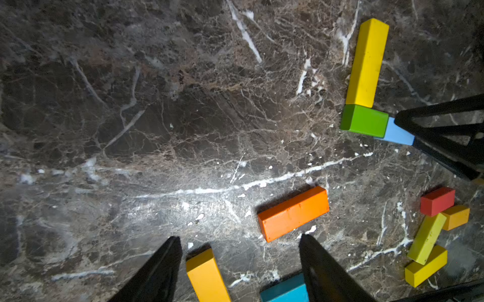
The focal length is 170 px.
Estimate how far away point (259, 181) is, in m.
0.20
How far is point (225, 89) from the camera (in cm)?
16.9
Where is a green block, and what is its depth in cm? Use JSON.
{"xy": [365, 121], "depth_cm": 20.7}
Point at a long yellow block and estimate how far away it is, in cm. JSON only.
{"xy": [202, 268], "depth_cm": 17.3}
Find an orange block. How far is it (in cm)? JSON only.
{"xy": [284, 217], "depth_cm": 19.5}
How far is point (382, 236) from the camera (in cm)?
27.5
